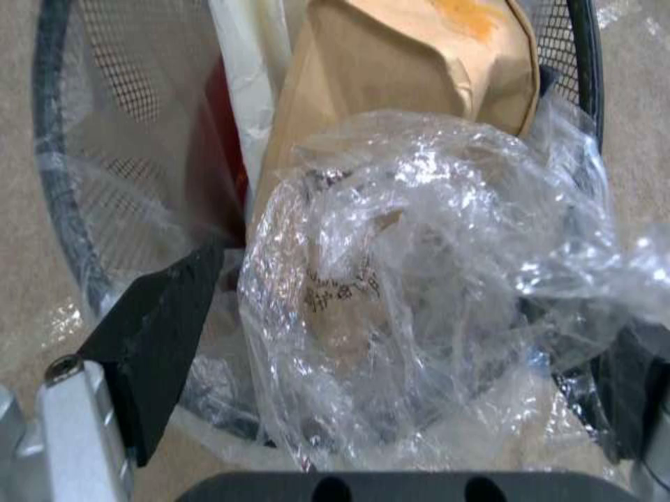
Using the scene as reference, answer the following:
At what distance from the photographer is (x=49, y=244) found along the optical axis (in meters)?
0.489
